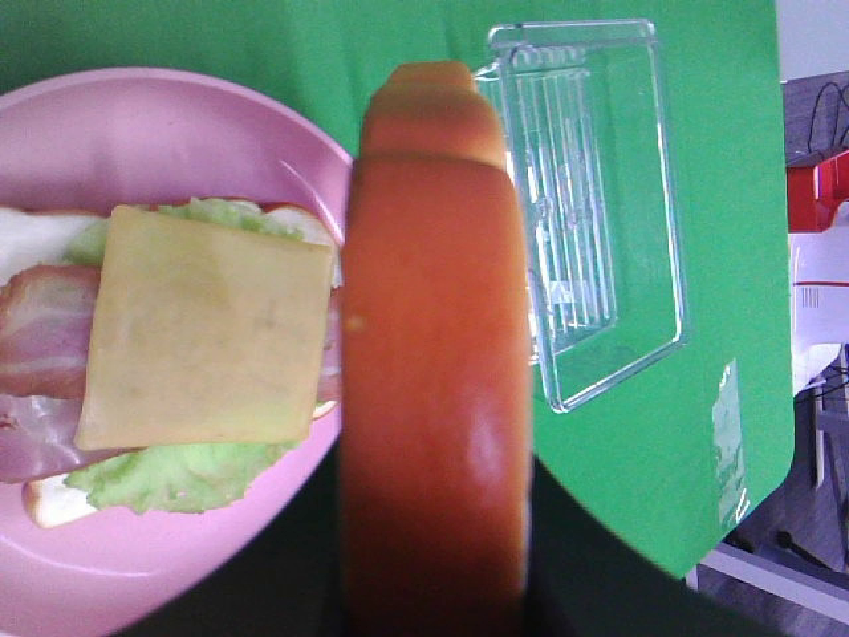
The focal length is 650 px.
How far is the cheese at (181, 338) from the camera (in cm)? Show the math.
Real size ≈ 8.9 cm
Edge pixels: (94, 325), (320, 361)
Apparent size = √((320 - 94)² + (361 - 325)²) = 229 px
Distance = focal length · real size / apparent size = 650 · 8.9 / 229 = 25.3 cm
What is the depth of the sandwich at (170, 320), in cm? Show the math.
Real size ≈ 11.1 cm
Edge pixels: (170, 205), (170, 510)
Apparent size = 510 - 205 = 305 px
Distance = focal length · real size / apparent size = 650 · 11.1 / 305 = 23.7 cm
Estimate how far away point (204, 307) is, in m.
0.24
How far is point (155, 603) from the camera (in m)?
0.25
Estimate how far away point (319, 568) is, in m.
0.07
